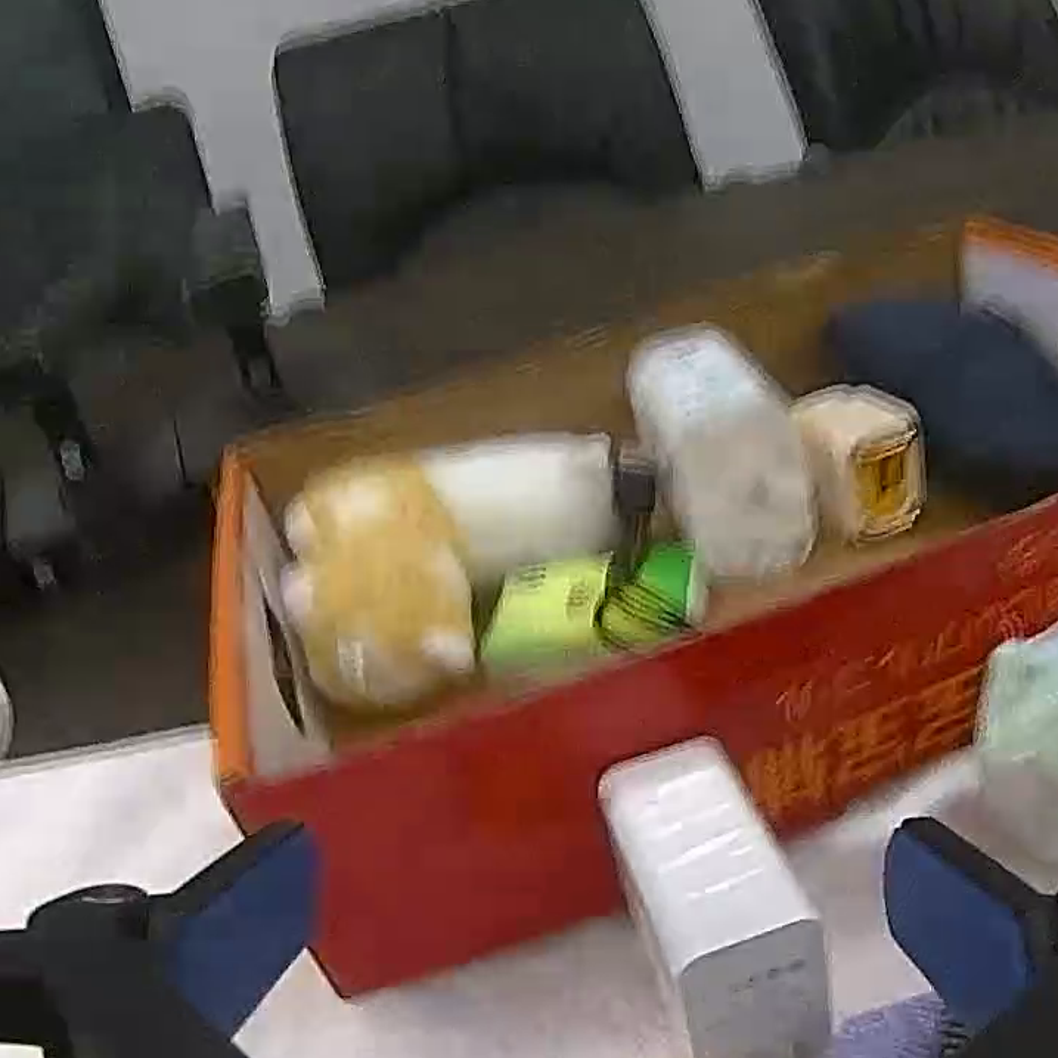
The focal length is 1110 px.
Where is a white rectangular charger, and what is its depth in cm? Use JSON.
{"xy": [723, 900], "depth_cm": 19.5}
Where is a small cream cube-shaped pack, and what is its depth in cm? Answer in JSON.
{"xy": [863, 458], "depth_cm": 36.2}
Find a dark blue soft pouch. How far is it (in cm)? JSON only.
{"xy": [967, 391], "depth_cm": 37.3}
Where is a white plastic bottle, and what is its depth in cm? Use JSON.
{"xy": [723, 450], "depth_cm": 35.3}
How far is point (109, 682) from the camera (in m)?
0.420
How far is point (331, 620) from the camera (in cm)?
32.6
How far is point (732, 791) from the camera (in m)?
0.219
